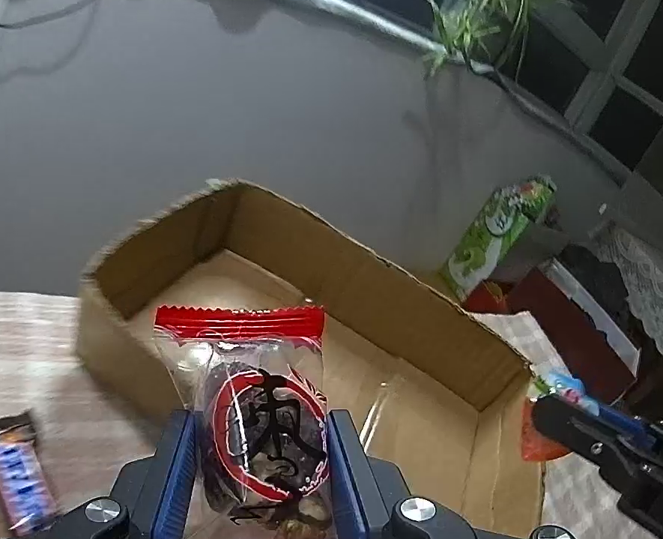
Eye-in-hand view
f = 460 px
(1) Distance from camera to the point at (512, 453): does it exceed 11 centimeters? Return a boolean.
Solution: True
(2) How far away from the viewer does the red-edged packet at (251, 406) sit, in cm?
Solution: Close to 10.5 centimeters.
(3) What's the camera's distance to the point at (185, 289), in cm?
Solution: Around 28.8 centimeters.
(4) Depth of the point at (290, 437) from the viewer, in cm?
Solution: Roughly 10.3 centimeters.
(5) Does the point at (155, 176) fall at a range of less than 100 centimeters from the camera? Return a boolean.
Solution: True
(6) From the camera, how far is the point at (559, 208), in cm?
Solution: About 103.4 centimeters from the camera.
